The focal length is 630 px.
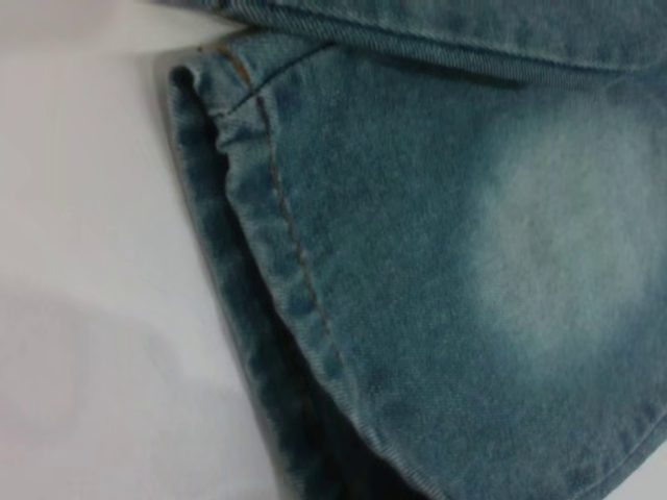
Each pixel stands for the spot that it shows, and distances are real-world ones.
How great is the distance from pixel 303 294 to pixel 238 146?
43mm

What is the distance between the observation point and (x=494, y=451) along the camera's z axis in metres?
0.216

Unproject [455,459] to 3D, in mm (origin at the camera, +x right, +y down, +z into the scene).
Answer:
(41, 66, 204)

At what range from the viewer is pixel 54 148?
0.136 m

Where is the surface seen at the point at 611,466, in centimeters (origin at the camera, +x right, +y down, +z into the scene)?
(11.5, 8.6, 25.8)

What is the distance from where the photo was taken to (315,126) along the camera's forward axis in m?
0.179

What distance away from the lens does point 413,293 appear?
0.200 meters

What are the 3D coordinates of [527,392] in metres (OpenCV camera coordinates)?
(0.073, 0.051, 0.233)

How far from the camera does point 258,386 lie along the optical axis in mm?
164

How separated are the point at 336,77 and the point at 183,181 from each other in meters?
0.057

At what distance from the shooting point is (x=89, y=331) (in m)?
0.139

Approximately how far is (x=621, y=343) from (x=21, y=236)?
24.5cm

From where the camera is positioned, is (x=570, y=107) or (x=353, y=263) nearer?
(x=353, y=263)

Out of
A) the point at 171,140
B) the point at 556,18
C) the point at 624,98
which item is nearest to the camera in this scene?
the point at 171,140

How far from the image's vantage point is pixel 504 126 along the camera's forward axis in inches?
9.31

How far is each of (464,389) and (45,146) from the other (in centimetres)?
14.6

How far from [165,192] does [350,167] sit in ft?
0.193

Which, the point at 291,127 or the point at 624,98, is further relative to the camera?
the point at 624,98

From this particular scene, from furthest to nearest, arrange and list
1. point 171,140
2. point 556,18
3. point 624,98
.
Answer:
point 624,98
point 556,18
point 171,140

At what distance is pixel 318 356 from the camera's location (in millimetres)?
174

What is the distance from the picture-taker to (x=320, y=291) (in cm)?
17.6

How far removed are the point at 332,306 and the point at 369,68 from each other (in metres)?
0.074
